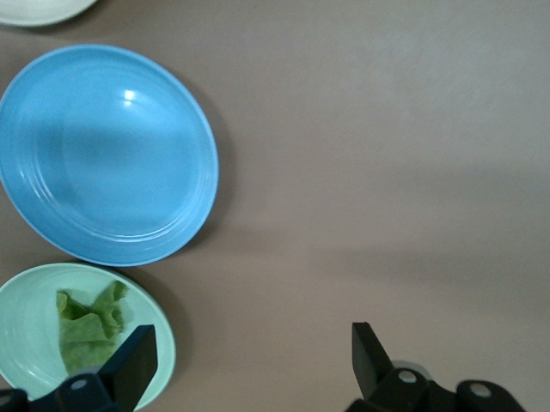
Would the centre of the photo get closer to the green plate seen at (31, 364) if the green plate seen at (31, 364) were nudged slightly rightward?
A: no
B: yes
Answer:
B
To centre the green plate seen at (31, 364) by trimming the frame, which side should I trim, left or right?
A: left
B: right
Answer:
B
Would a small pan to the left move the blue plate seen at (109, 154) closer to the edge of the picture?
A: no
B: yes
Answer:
A
